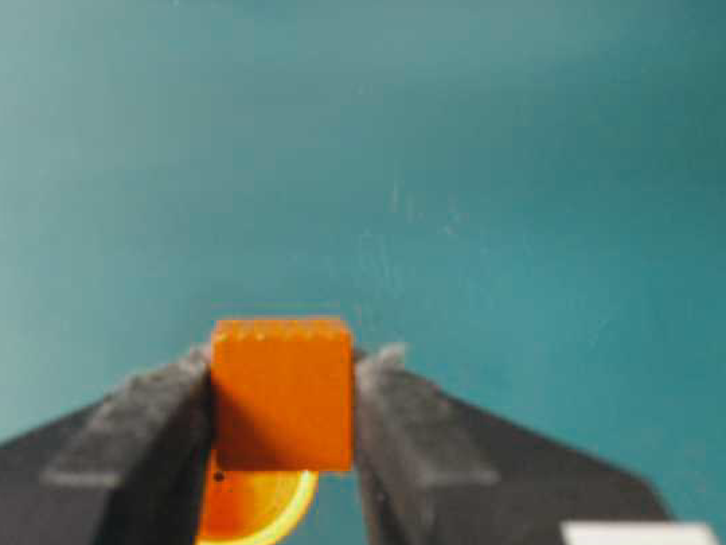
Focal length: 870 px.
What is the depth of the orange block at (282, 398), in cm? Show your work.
True span ~ 2.4 cm
Edge pixels: (282, 319), (282, 470)
Apparent span = 470 - 319 = 151 px
Distance = focal length * true span / apparent span = 870 * 2.4 / 151 = 13.8 cm
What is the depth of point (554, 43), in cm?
36.0
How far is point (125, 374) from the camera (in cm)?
31.5
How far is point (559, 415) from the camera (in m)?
0.327
